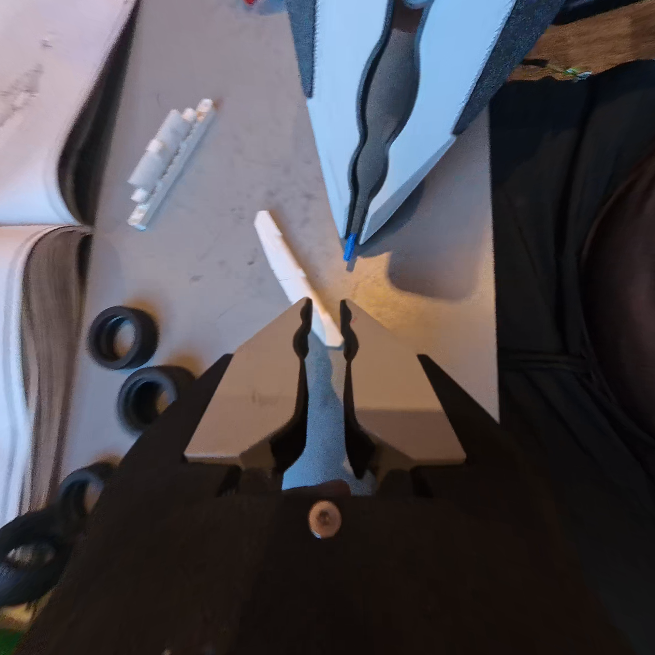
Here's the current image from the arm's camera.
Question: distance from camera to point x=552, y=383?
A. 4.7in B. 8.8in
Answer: B

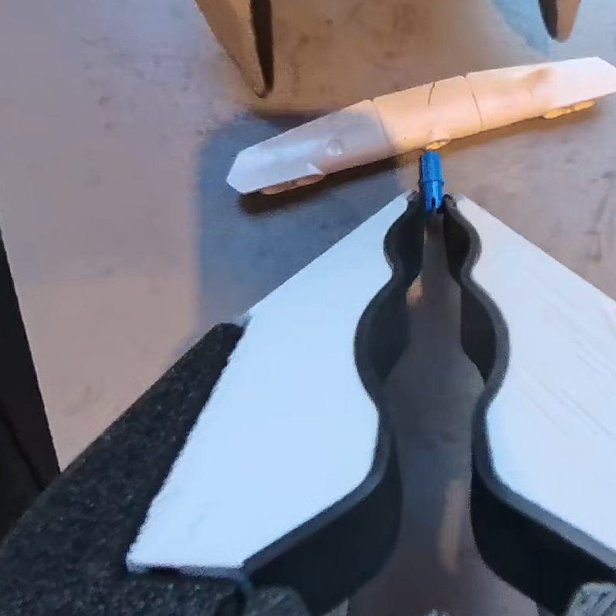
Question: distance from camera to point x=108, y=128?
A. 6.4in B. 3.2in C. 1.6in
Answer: A

